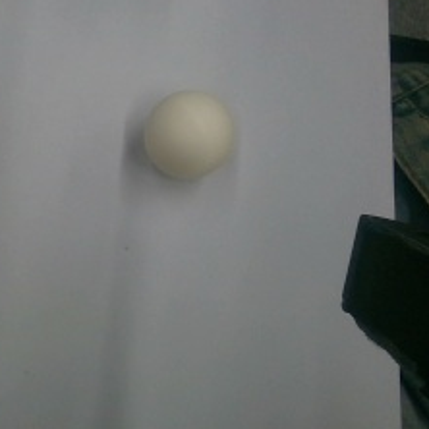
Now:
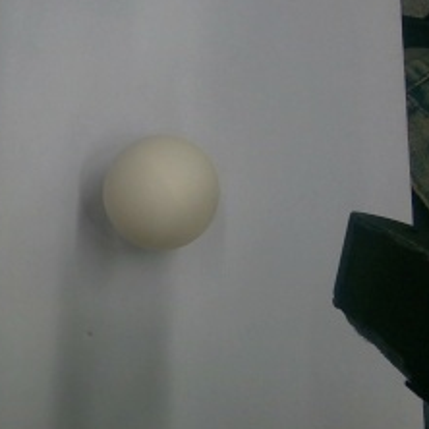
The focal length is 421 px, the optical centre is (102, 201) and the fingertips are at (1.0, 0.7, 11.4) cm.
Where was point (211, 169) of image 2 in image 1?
[230, 118]
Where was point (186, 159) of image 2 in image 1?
[210, 106]
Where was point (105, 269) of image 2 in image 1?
[141, 196]
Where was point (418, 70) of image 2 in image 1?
[416, 78]
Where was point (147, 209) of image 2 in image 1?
[179, 140]
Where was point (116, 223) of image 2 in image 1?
[152, 154]
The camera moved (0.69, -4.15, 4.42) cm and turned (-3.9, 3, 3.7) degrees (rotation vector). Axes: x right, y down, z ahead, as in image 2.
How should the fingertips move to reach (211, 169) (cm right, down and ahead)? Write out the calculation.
Same point in image 1: (230, 118)
Lens distortion: small
With the camera's turn undone = (230, 118) rotated by (3.9, -3, -3.7) degrees = (202, 82)
Parallax in y = 82 - 169 = -87 px
Pixels from centre = 82 - 201 = -119 px
Depth = (focal length * move down - pixels from centre * move ahead) / parallax = (421 * (-4.15) - (-119) * 4.42) / (-87) = (-1747.15 - (-525.98)) / (-87) = -1221.17 / (-87) = 14.0 cm
Right of the camera = (x - centre x) * depth / focal length = (211 - 102) * 14.0 / 421 = 3.6 cm
Down from the camera = (y - centre y) * depth / focal length = (169 - 201) * 14.0 / 421 = -1.1 cm
From the fingertips = (right, down, depth) - fingertips = (3.6, -1.1, 14.0) - (1.0, 0.7, 11.4) = (2.6, -1.8, 2.6) cm
Would closing now pinch that exact spot? no
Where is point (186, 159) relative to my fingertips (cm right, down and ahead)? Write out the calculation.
Same point in image 1: (210, 106)
Lens distortion: small
With the camera's turn undone = (210, 106) rotated by (3.9, -3, -3.7) degrees = (181, 71)
Parallax in y = 71 - 159 = -88 px
Pixels from centre = 71 - 201 = -130 px
Depth = (focal length * move down - pixels from centre * move ahead) / parallax = (421 * (-4.15) - (-130) * 4.42) / (-88) = (-1747.15 - (-574.6)) / (-88) = -1172.55 / (-88) = 13.3 cm
Right of the camera = (x - centre x) * depth / focal length = (186 - 102) * 13.3 / 421 = 2.7 cm
Down from the camera = (y - centre y) * depth / focal length = (159 - 201) * 13.3 / 421 = -1.3 cm
From the fingertips = (right, down, depth) - fingertips = (2.7, -1.3, 13.3) - (1.0, 0.7, 11.4) = (1.7, -2.0, 1.9) cm
Would closing now pinch that exact spot? no
